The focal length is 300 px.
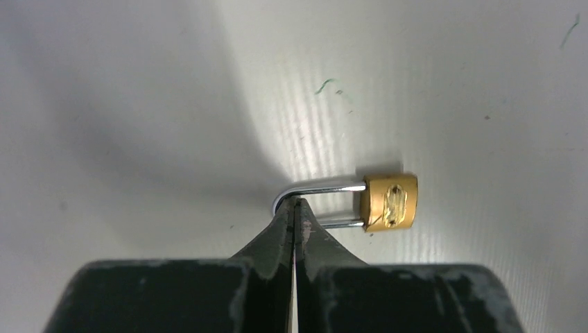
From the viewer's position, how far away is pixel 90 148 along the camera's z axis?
12.1cm

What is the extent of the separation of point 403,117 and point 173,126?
4.26 inches

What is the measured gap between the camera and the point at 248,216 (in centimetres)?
14.8

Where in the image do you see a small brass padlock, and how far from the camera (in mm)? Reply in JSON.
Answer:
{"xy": [390, 202], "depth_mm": 152}

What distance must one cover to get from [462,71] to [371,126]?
0.178 ft

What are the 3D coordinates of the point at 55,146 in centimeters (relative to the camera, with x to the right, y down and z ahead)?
(-9.7, -0.9, 11.8)

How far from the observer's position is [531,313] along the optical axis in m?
0.233

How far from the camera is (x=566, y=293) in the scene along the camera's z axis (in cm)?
23.4

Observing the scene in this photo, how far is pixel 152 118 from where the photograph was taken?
12.3 centimetres

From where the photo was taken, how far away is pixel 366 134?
148 mm

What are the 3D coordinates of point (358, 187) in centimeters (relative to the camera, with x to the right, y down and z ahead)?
(3.1, 1.0, 15.5)

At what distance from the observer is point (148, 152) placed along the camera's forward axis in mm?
127

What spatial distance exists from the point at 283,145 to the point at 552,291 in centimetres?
24.6

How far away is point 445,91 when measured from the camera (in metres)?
0.150

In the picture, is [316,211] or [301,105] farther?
[316,211]

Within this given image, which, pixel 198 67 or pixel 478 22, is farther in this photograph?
pixel 478 22

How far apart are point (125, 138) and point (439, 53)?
147 millimetres

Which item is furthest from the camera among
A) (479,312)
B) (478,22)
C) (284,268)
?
(478,22)
